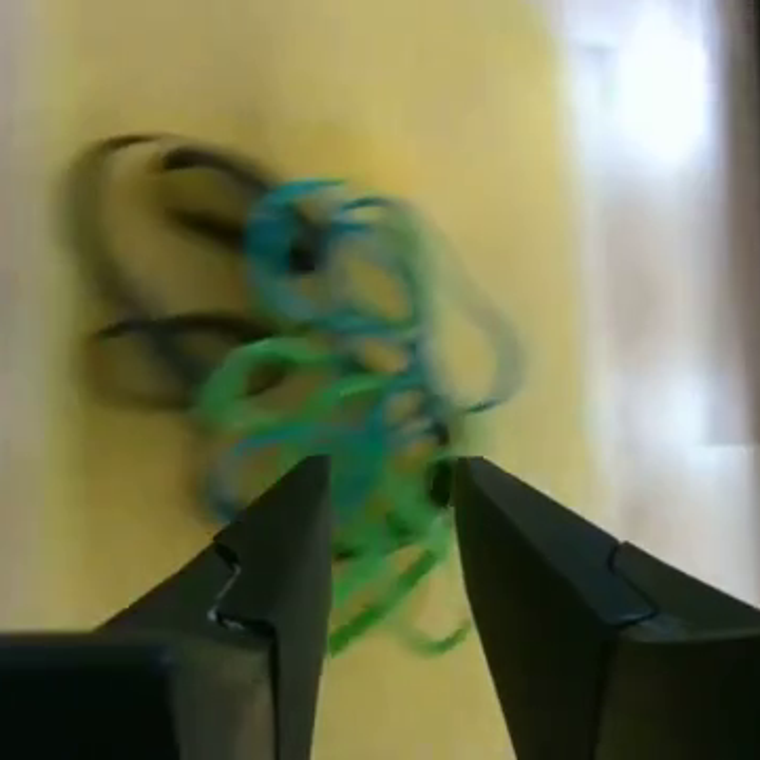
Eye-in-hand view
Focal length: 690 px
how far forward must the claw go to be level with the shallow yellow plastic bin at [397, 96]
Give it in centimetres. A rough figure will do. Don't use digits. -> sixteen centimetres
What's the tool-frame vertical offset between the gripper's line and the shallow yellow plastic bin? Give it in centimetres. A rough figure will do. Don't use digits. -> up: six centimetres
